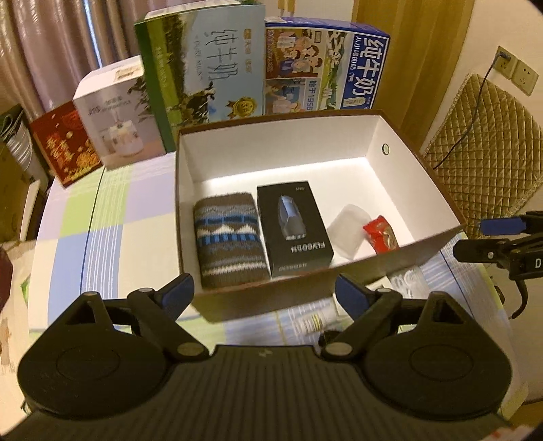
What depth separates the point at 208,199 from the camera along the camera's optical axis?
37.4 centimetres

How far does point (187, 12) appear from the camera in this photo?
265 millimetres

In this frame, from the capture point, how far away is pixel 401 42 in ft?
1.66

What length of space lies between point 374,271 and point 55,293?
0.47 metres

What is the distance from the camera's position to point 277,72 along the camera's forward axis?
43.9 cm

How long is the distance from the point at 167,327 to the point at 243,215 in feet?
0.96

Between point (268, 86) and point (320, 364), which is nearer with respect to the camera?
point (320, 364)

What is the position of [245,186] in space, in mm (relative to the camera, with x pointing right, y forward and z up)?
(-32, 425, 50)

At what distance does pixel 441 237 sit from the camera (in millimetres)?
250

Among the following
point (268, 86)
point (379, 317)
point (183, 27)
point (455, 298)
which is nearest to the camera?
point (379, 317)

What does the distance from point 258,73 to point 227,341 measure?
422 mm

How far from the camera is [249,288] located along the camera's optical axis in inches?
8.18

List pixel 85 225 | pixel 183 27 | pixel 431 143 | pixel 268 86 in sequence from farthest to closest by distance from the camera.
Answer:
pixel 431 143 > pixel 268 86 > pixel 85 225 > pixel 183 27

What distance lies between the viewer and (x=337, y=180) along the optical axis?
43.7 cm

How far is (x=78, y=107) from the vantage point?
31.4 centimetres

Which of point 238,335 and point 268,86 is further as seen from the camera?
point 268,86

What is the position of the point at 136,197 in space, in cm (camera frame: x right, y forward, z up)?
(-22.8, 41.0, 3.2)

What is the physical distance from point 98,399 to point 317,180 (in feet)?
1.42

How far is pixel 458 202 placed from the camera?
2.358 feet

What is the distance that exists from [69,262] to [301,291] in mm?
374

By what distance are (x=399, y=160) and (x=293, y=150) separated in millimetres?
182

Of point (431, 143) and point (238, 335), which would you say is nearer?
point (238, 335)

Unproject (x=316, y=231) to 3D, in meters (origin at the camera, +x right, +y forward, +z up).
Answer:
(0.068, 0.326, -0.020)
